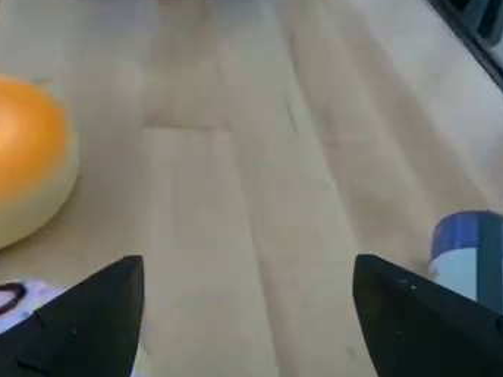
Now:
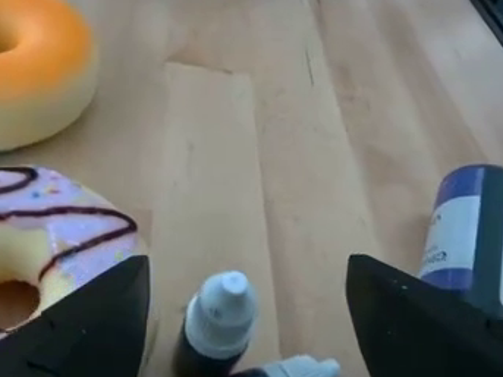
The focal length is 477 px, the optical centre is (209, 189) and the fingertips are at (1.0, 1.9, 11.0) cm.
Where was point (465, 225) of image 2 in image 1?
[464, 281]
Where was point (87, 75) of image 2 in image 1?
[66, 162]
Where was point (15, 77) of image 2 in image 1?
out of view
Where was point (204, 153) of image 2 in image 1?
[192, 224]
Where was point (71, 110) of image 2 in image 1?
[54, 202]
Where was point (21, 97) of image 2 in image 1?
[1, 201]
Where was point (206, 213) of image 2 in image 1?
[200, 293]
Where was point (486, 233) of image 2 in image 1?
[485, 290]
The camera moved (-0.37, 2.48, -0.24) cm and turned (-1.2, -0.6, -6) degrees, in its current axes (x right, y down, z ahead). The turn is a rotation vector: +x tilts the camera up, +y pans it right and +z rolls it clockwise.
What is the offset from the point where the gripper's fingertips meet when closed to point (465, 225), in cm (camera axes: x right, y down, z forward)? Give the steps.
In image 1: (464, 281)
Lens distortion: small
Without the rotation = (464, 281) rotated by (1.2, 0.6, 6) degrees = (459, 298)
Disparity in y = 298 − 225 = 73 px
Pixels from centre = 298 − 189 = 109 px
Depth = (focal length × move down − pixels from centre × move ahead) ÷ disparity = (477 × 2.48 − 109 × (-0.24)) ÷ 73 = (1182.96 − (-26.16)) ÷ 73 = 1209.12 ÷ 73 = 16.6 cm
Right of the camera = (x − centre x) × depth ÷ focal length = (465 − 209) × 16.6 ÷ 477 = 8.9 cm
Down from the camera = (y − centre y) × depth ÷ focal length = (225 − 189) × 16.6 ÷ 477 = 1.3 cm
Offset = (right, down, depth) − fingertips = (8.9, 1.3, 16.6) − (1.0, 1.9, 11.0) = (7.9, -0.6, 5.6) cm
Would the fingertips close on that exact spot? no
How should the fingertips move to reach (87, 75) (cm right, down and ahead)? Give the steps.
In image 1: (66, 162)
Lens distortion: small
Without the rotation = (66, 162) rotated by (1.2, 0.6, 6) degrees = (75, 138)
Disparity in y = 138 − 75 = 63 px
Pixels from centre = 138 − 189 = -51 px
Depth = (focal length × move down − pixels from centre × move ahead) ÷ disparity = (477 × 2.48 − (-51) × (-0.24)) ÷ 63 = (1182.96 − 12.24) ÷ 63 = 1170.72 ÷ 63 = 18.6 cm
Right of the camera = (x − centre x) × depth ÷ focal length = (87 − 209) × 18.6 ÷ 477 = -4.8 cm
Down from the camera = (y − centre y) × depth ÷ focal length = (75 − 189) × 18.6 ÷ 477 = -4.4 cm
Offset = (right, down, depth) − fingertips = (-4.8, -4.4, 18.6) − (1.0, 1.9, 11.0) = (-5.8, -6.3, 7.6) cm
Would the fingertips close on that exact spot? no
